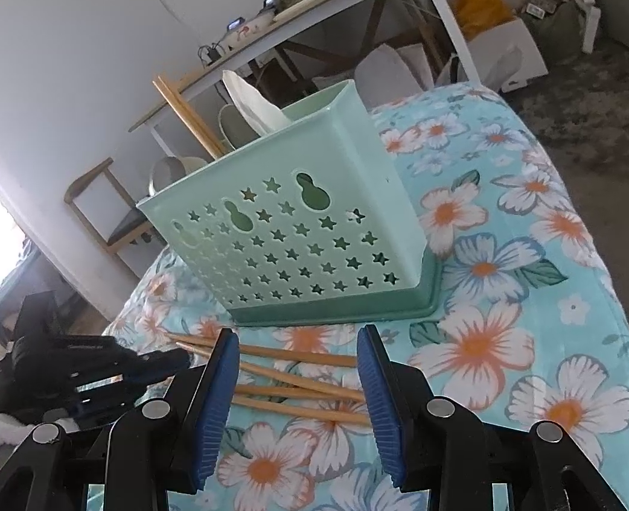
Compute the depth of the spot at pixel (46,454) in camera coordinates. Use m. The depth is 0.055 meters.
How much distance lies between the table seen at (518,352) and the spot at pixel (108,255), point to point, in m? I get 1.670 meters.
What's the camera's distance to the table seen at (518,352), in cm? Around 15.9 centimeters.
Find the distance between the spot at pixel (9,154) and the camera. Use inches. The camera is 45.8 inches from the spot at pixel (9,154).
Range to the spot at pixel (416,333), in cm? That's 20.6 centimeters.
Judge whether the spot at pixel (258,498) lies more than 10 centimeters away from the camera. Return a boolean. True
